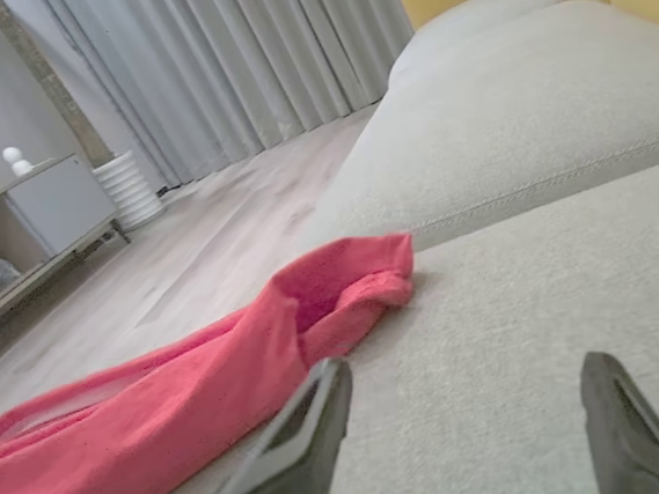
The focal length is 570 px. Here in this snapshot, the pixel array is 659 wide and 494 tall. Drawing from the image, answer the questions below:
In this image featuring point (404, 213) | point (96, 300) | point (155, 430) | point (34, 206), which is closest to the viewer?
point (155, 430)

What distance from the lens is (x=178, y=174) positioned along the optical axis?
416.4cm

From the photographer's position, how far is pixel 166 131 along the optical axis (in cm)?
406.6

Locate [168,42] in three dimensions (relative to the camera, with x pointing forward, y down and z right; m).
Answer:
(3.837, -1.191, -0.913)

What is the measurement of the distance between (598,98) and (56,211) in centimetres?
268.9

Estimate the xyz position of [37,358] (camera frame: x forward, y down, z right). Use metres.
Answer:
(2.114, 0.382, -0.960)

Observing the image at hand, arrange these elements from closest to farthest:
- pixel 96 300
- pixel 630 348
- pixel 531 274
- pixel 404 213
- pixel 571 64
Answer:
pixel 630 348 → pixel 531 274 → pixel 404 213 → pixel 571 64 → pixel 96 300

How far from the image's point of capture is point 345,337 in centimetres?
30.1

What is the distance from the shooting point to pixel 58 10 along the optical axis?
3.899 m

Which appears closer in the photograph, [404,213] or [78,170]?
[404,213]

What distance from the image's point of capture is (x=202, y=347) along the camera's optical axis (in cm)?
28.1

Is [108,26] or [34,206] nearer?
[34,206]

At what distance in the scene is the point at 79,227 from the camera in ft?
9.617

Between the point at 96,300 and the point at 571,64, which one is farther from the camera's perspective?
the point at 96,300

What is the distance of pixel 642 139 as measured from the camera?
49.2 cm

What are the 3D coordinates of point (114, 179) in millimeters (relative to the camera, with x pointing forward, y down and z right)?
(3352, -331, -1090)

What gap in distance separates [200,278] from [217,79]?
7.043ft

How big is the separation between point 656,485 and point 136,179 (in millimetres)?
3575

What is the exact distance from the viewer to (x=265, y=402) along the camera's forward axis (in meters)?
0.272

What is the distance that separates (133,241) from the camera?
126.26 inches

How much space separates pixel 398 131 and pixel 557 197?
0.337 metres

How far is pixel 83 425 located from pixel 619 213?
0.955 feet

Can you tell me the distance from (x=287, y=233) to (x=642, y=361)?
1882 millimetres
